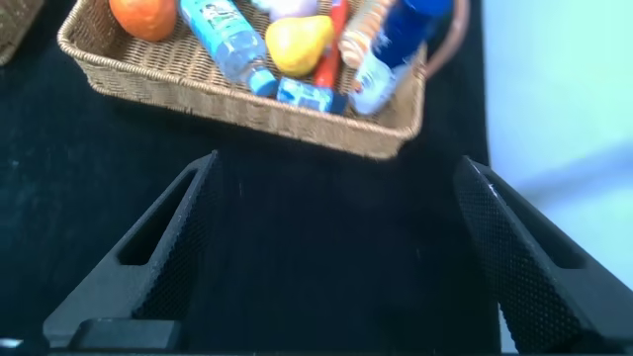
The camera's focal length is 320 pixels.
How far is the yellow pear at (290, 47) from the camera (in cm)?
40.0
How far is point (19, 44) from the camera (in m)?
0.390
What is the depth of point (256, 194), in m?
0.375
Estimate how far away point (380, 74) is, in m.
0.350
